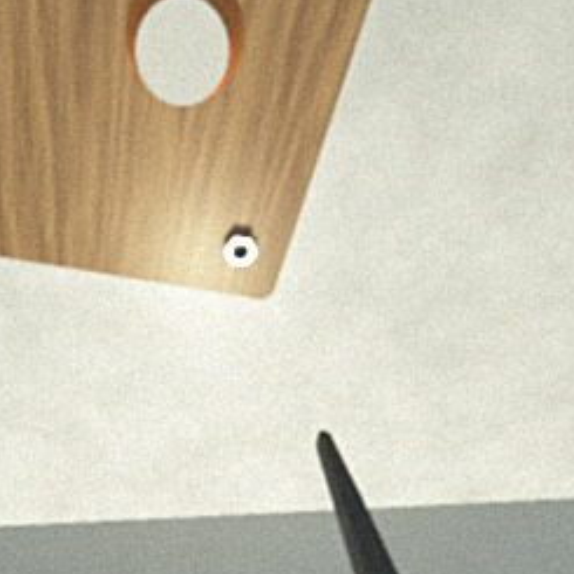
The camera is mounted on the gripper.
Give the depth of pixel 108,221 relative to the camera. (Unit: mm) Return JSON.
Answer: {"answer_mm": 338}
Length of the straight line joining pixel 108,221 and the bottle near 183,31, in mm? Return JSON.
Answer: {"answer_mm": 191}
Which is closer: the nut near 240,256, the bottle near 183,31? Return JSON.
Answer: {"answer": "bottle"}
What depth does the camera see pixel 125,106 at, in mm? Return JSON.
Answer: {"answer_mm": 308}
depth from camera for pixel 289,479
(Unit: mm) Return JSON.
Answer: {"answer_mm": 499}
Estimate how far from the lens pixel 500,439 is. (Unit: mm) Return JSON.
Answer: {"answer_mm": 505}
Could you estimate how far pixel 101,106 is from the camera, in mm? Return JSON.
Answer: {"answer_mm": 305}
